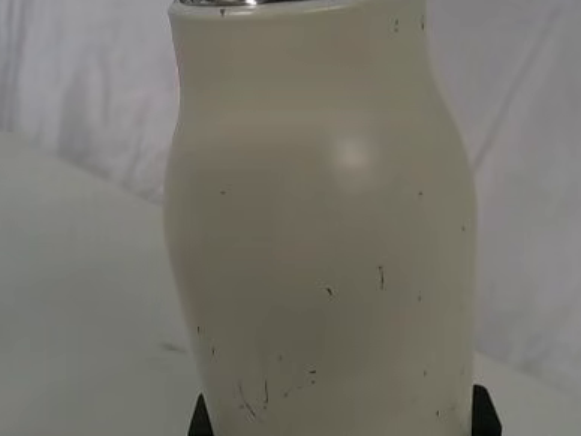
<question>I'm checking: the surface at [135, 39] further than 140 cm from the camera? Answer yes or no.</question>
<answer>no</answer>
<question>how far away is the surface at [104, 369] from the camera in this shot
I need it in centimetres.</question>
<answer>36.3 cm</answer>
<question>Now determine: the surface at [463, 21] or the surface at [92, 390], which is farther from the camera?</question>
<answer>the surface at [463, 21]</answer>
<question>Is the surface at [412, 423] farther from the camera than the surface at [202, 102]? Answer yes or no.</question>
<answer>yes</answer>
<question>How long would a straight line from the surface at [92, 390] to the surface at [104, 369] be in centimetres?</question>
<answer>1.9 cm</answer>
<question>need distance the surface at [202, 102] to the surface at [463, 21]
I need it in centimetres.</question>
<answer>41.5 cm</answer>
<question>From where this photo was taken, how far away is the surface at [402, 324] in centimetres?</question>
<answer>11.9 cm</answer>
<question>Measure the surface at [135, 39] to the surface at [412, 423], straight line. I need it in centimetres.</question>
<answer>56.3 cm</answer>
